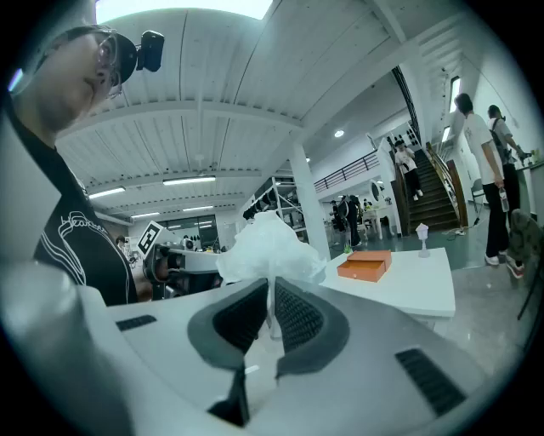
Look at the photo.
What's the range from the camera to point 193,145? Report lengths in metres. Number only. 1.93
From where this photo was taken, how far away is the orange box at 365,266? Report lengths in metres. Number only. 0.62
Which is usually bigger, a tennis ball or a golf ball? A tennis ball
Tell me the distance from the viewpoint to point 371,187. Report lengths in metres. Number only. 3.19
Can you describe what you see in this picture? I see a large, bright indoor space with a gripper in the foreground, a white table with an orange box on it, a person in a cap on the left, and other people near a staircase.
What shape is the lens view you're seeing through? Roughly circular
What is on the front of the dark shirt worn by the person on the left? White lettering and curved lines
